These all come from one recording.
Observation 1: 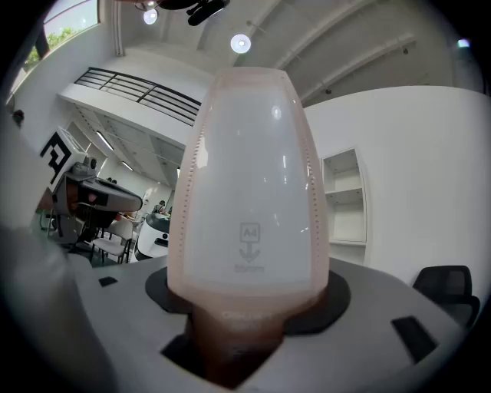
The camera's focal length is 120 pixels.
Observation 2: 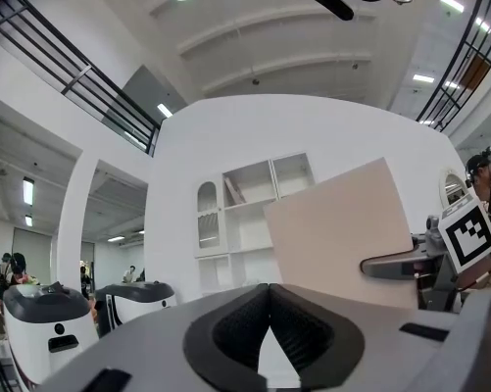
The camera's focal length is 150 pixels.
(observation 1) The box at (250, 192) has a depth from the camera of seven centimetres.
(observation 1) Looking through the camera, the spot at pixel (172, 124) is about one hundred seventy-four centimetres away.
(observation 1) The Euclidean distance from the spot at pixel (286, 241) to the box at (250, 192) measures four centimetres.
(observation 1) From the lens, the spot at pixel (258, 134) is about eight centimetres away.
